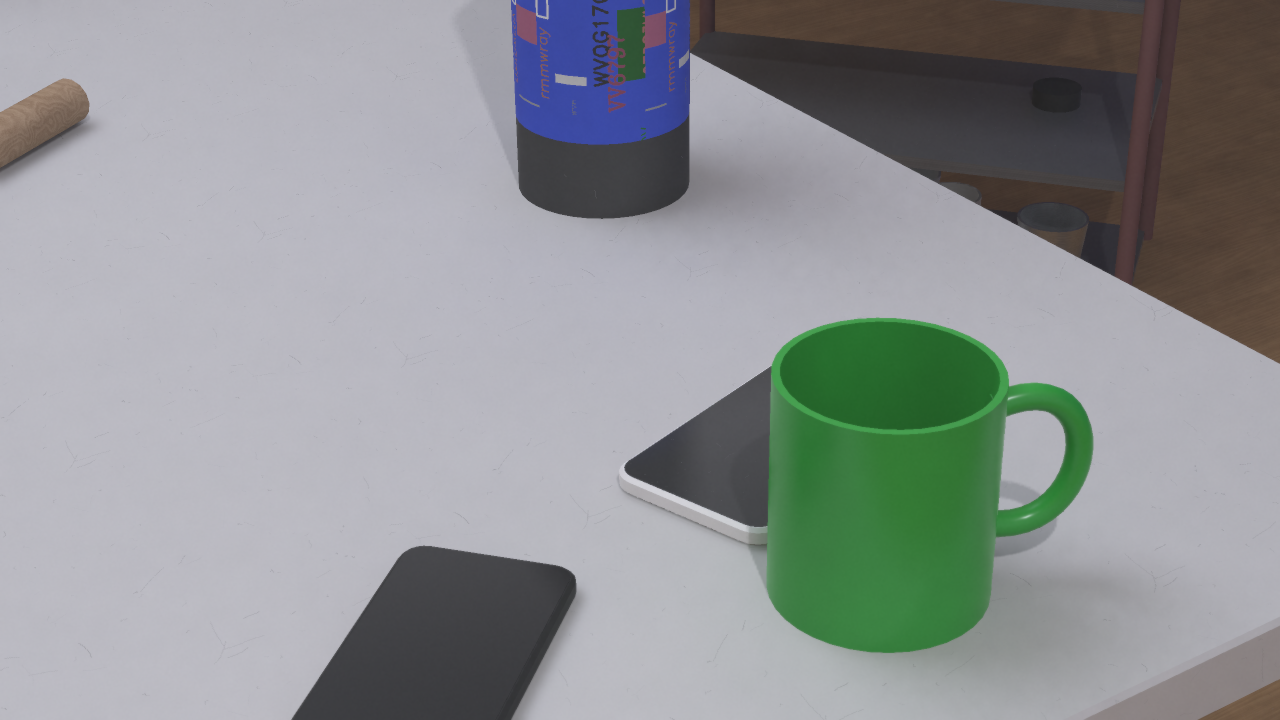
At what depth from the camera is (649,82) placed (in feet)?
3.351

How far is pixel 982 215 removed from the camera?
1048mm

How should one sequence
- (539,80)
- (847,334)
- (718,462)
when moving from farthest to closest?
1. (539,80)
2. (718,462)
3. (847,334)

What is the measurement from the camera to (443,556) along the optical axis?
77.8 centimetres

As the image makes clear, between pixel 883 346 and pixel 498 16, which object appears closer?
pixel 883 346

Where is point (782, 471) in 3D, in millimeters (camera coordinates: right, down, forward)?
(49, 39, 730)

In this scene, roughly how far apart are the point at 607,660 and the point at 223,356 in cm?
28.0

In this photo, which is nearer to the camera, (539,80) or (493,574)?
(493,574)

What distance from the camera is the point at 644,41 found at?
1.010 meters

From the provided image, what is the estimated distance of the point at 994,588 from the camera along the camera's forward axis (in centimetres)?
77.1

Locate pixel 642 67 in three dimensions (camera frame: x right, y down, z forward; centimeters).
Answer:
(0.1, -14.1, 101.6)

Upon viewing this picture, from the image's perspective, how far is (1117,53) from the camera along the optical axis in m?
3.190

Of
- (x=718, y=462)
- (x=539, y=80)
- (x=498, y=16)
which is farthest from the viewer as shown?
(x=498, y=16)

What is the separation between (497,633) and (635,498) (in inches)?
4.32

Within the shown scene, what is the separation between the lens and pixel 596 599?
0.767 meters

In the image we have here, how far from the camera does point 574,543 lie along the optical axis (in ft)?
2.622

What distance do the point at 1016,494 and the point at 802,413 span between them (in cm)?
15.4

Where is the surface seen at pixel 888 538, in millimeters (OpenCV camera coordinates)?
(84, 60, 715)

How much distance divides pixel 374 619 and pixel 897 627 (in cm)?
18.3

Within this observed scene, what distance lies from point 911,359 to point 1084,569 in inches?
4.03

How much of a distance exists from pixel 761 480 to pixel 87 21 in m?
0.672

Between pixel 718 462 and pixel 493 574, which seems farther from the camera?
pixel 718 462

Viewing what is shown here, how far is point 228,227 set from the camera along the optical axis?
104.5 cm
